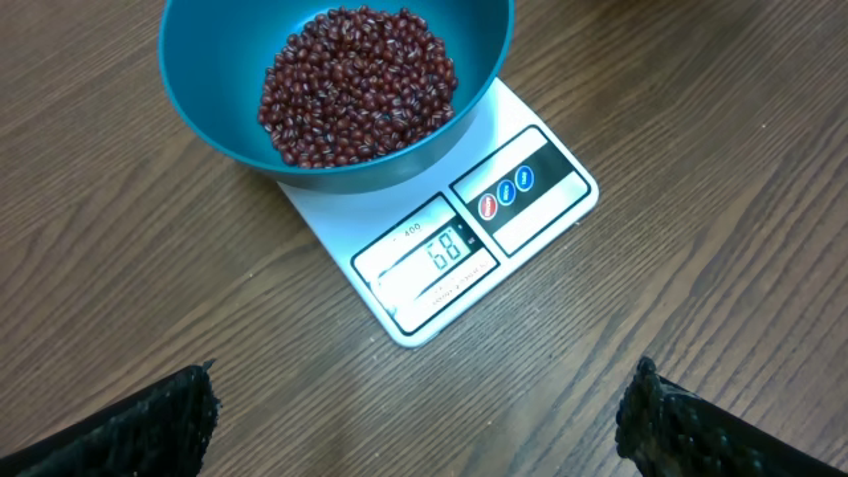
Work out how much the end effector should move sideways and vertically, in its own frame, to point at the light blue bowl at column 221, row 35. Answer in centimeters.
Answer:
Aligning the claw with the light blue bowl at column 221, row 35 in gripper coordinates takes 11.2 centimeters left and 7.0 centimeters up.
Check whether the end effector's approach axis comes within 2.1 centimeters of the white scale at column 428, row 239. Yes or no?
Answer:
no
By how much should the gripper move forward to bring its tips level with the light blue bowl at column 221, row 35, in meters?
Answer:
Approx. 0.190 meters.
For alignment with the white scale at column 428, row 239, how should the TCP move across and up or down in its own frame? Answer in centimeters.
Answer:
The in-plane displacement from the gripper axis to the white scale at column 428, row 239 amounts to 0.2 centimeters right and 3.8 centimeters down.
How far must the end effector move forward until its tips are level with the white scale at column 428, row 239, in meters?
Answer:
Still 0.154 meters.
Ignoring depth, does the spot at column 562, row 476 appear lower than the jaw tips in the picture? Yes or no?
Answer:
Yes.
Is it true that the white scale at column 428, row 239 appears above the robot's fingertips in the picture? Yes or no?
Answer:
Yes.
